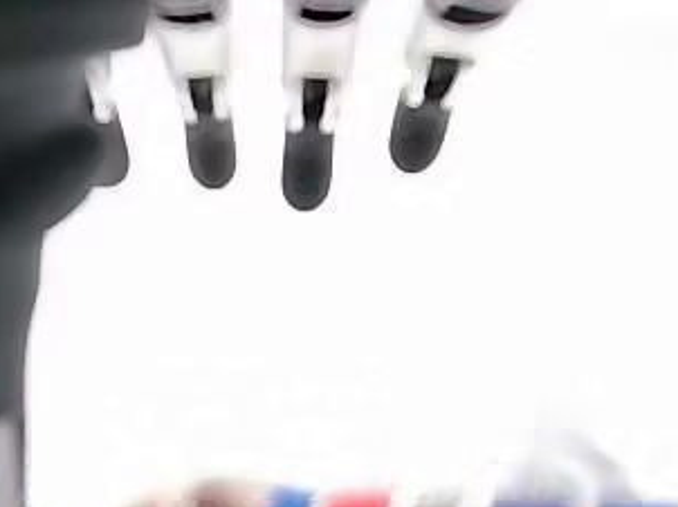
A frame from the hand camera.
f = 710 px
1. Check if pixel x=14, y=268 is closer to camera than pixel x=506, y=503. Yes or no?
yes
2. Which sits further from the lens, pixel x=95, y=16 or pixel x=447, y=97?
pixel x=447, y=97
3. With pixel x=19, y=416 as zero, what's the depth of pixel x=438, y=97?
about 4.0 inches
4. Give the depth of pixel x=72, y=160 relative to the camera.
about 2.4 inches
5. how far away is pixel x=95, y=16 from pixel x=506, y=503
about 3.5 inches
